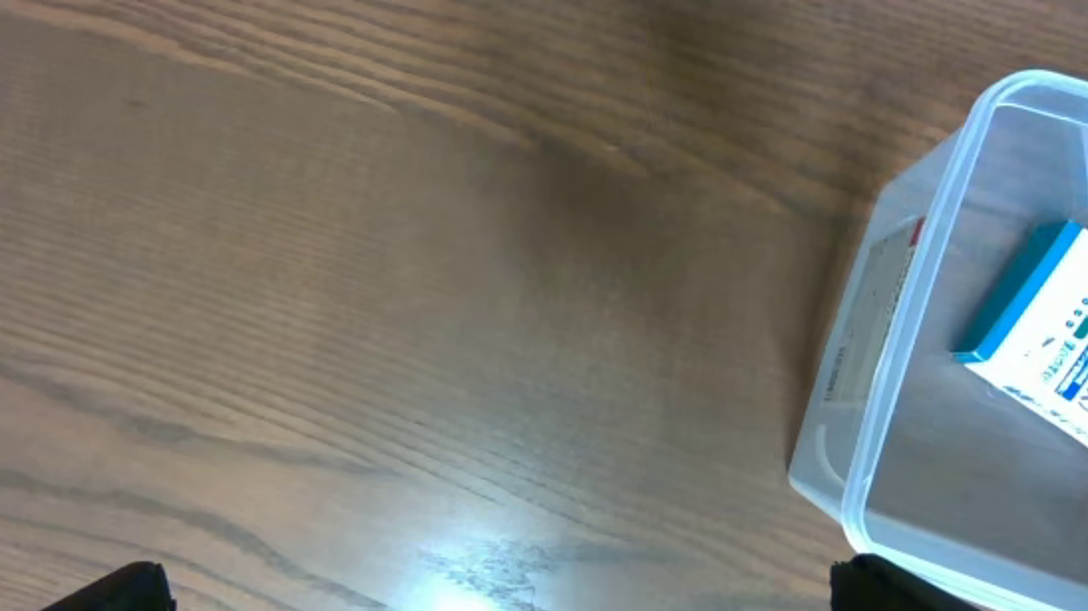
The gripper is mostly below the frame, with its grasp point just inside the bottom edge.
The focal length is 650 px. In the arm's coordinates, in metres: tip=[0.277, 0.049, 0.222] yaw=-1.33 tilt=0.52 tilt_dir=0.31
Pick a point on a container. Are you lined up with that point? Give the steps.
Container: pixel (963, 490)
Where the gripper would land: (540, 453)
Offset right in the picture: about 0.209 m
Offset up in the picture: about -0.015 m
Picture right, in the arm's axes = (cos(yaw), sin(yaw)) = (cos(-1.33), sin(-1.33)) = (0.238, -0.971)
Picture up, in the arm's axes = (-sin(yaw), cos(yaw)) = (0.971, 0.238)
Move = offset right * picture right + offset up * picture up = 0.209 * (0.238, -0.971) + (-0.015) * (0.971, 0.238) = (0.035, -0.207) m
Target = tip + move = (0.277, 0.049) + (0.035, -0.207) = (0.312, -0.158) m
Distance to move = sqrt(0.035^2 + (-0.207)^2) = 0.210 m
Lined up (within 0.02 m)? 0.210 >= 0.02, so no
